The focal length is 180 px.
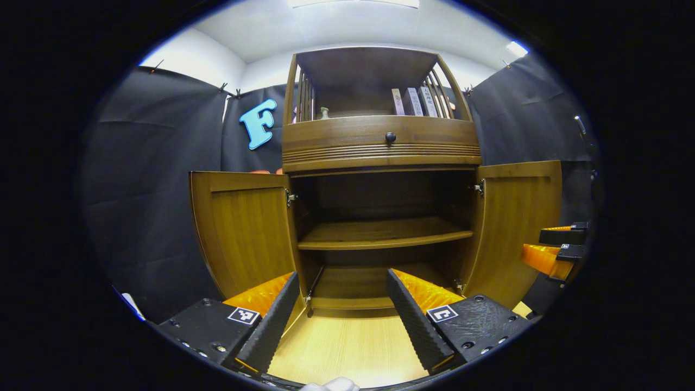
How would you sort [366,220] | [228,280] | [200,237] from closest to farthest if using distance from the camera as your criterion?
[200,237] → [228,280] → [366,220]

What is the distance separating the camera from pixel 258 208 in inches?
12.05

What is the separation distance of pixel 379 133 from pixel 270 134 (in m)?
0.731

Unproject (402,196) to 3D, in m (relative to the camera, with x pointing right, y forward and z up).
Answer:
(0.251, 0.738, 0.011)

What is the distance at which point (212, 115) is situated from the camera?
684 mm

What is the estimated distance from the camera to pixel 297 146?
15.96 inches

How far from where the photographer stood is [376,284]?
60.2 centimetres

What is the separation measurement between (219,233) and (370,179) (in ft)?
2.068

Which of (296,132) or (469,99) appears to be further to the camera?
(469,99)

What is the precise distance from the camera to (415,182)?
0.730 metres

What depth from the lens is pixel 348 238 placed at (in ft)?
1.599

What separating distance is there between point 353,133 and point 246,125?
2.755 feet

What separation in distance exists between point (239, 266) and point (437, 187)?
2.500ft

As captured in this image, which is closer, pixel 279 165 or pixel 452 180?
pixel 452 180

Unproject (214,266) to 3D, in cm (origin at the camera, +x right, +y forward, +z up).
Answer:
(-18.3, 17.4, -10.9)

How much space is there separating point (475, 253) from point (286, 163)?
0.590 meters

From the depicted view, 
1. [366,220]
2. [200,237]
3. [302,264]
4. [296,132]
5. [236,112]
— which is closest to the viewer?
[200,237]

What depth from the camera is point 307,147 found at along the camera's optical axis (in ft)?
1.326

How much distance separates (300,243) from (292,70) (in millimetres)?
623

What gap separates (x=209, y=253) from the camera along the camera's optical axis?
17.2cm

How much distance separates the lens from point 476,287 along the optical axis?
333mm

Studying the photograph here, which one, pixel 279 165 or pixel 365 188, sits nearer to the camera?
pixel 365 188

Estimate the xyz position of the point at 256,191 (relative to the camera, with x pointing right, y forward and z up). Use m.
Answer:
(-0.170, 0.302, 0.014)
